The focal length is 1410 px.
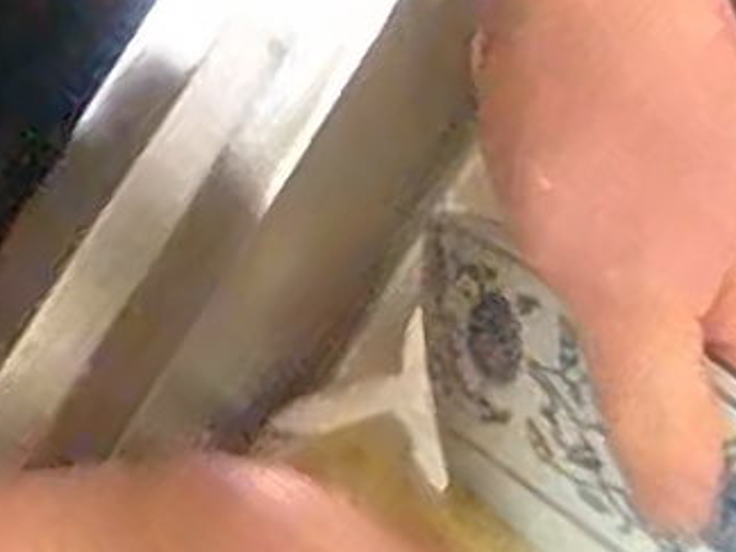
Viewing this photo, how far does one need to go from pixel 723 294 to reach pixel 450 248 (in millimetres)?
87

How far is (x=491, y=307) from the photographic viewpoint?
13.79 inches

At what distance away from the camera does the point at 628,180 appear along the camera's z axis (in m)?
0.295

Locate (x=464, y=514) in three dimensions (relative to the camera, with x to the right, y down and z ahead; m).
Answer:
(0.025, 0.063, 0.364)

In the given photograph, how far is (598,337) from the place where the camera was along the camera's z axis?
12.02 inches

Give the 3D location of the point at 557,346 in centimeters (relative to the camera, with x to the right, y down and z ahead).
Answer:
(4.6, 1.7, 33.5)

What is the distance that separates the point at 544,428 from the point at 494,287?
0.123ft

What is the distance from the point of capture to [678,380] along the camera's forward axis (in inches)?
11.79

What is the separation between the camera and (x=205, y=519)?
13.87 inches

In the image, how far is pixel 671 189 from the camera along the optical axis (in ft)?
0.962

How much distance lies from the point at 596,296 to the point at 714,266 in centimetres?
2.6

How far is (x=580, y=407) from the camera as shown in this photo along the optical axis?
0.330 meters

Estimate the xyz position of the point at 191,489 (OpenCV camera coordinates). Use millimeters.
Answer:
(-44, 54, 357)

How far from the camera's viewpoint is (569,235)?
30.2cm

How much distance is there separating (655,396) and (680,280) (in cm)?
2.7

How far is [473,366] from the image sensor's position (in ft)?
1.183
